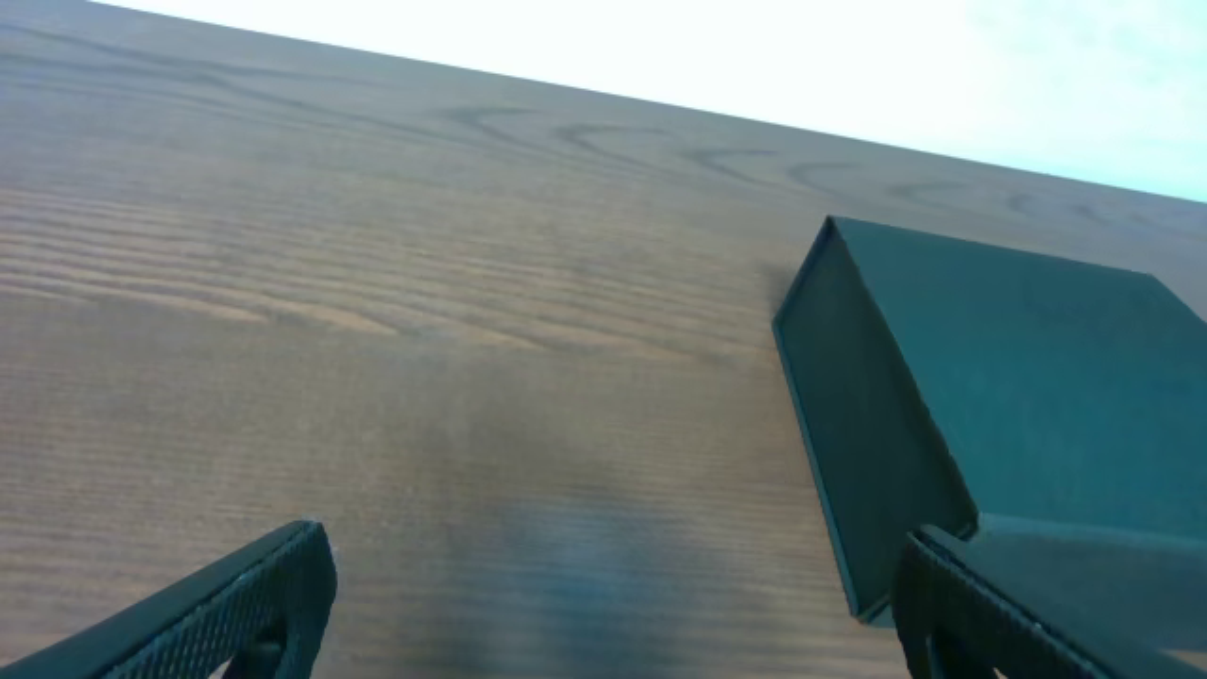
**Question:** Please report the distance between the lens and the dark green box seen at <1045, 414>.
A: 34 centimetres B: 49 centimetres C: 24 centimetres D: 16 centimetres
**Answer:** C

